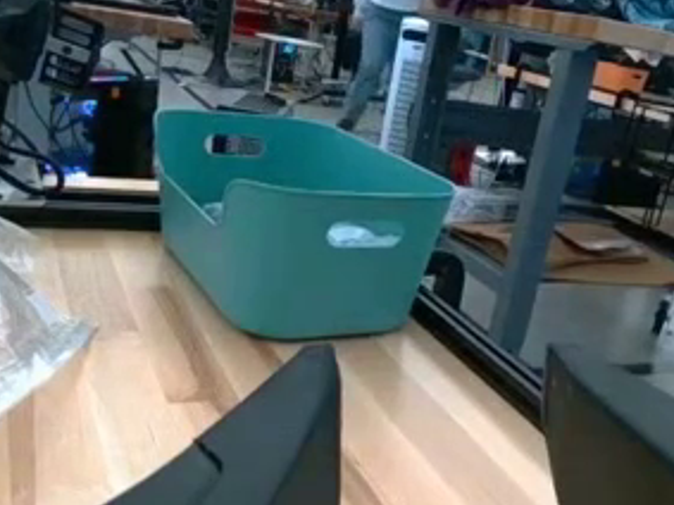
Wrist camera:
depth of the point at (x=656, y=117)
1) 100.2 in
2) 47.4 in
1)
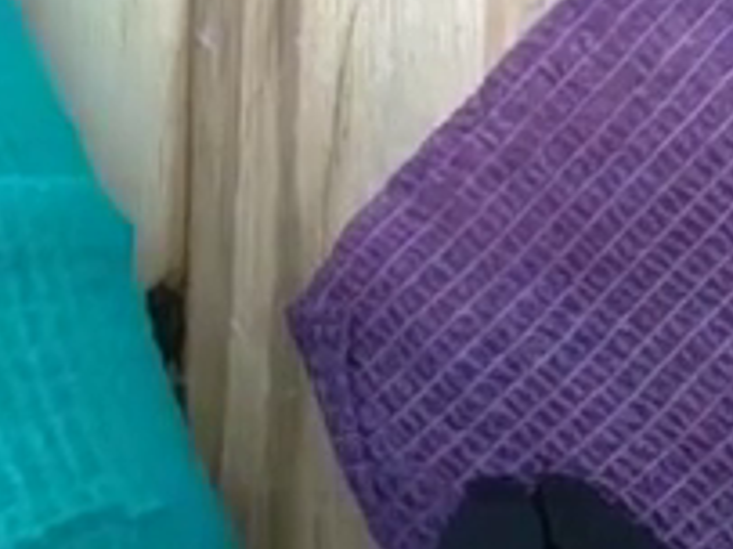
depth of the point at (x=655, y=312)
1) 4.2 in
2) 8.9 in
1)
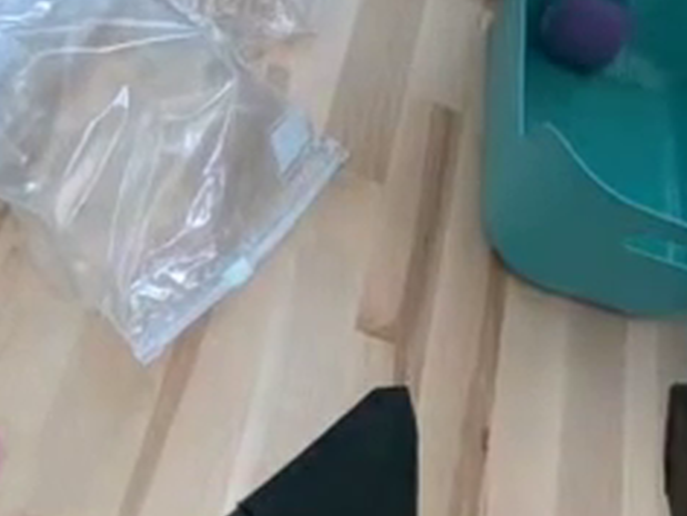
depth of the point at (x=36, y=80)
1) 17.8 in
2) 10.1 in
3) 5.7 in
1)
